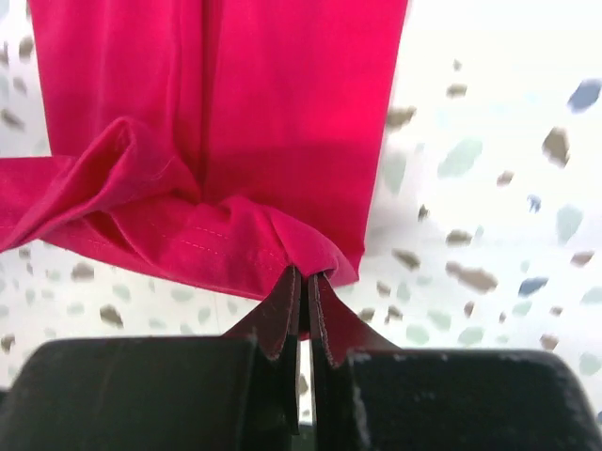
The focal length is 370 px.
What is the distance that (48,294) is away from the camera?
10.99 inches

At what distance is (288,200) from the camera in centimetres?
21.5

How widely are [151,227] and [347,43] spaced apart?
0.438ft

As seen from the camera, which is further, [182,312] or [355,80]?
[182,312]

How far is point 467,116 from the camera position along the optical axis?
0.190 m

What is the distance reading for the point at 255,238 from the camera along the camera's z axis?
0.172 metres

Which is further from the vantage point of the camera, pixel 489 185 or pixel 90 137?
pixel 90 137

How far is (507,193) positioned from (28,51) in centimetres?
29.1

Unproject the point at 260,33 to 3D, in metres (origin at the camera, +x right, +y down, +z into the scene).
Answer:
(-0.025, -0.103, 0.191)

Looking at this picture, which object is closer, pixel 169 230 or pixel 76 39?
pixel 169 230

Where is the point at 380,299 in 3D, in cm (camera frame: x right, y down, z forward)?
(4.5, 4.3, 23.2)

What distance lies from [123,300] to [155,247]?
125mm

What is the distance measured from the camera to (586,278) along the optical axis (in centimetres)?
20.5

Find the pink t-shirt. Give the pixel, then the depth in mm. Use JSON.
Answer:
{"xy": [235, 122], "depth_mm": 207}

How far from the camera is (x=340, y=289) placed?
23.5cm

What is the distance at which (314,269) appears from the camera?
0.463 ft

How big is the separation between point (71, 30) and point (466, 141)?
0.230 metres

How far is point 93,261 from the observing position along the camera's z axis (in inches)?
10.30
